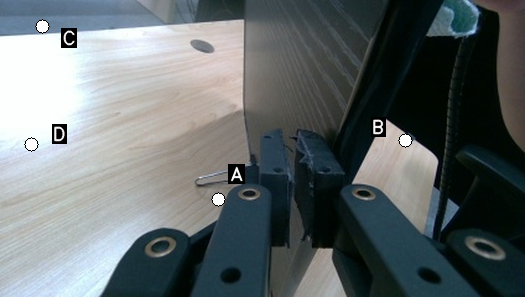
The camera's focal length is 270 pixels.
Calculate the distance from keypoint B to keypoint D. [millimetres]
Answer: 643
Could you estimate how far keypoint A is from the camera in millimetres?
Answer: 307
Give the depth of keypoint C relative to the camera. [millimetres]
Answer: 1396
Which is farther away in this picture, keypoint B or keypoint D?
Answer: keypoint B
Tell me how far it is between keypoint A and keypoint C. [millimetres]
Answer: 1696
